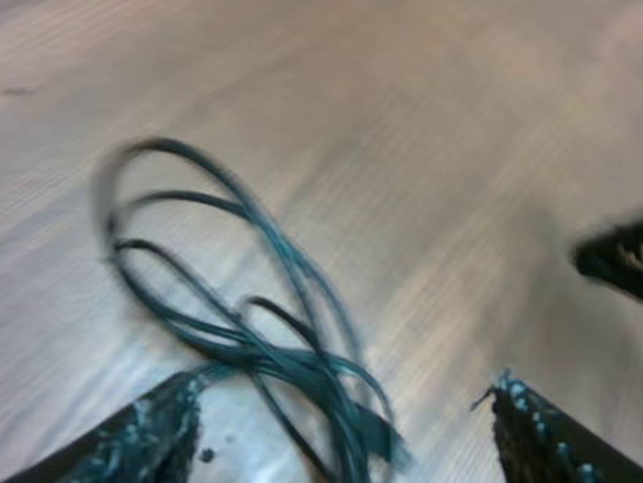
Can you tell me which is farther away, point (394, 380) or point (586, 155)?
Point (586, 155).
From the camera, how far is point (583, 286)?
0.357 m.
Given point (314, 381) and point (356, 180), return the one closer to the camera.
Point (314, 381).
